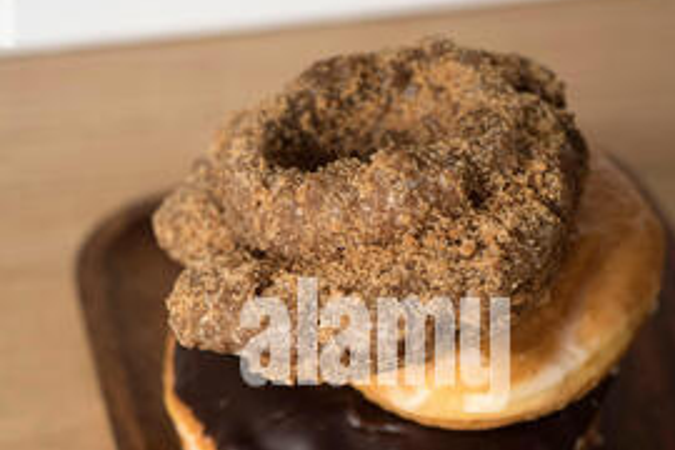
the crumb topped donut at pixel (381,191) longest dimension ... 85 millimetres.
Euclidean the crumb topped donut at pixel (381,191)–the donut stack at pixel (376,236) ... 9 millimetres.
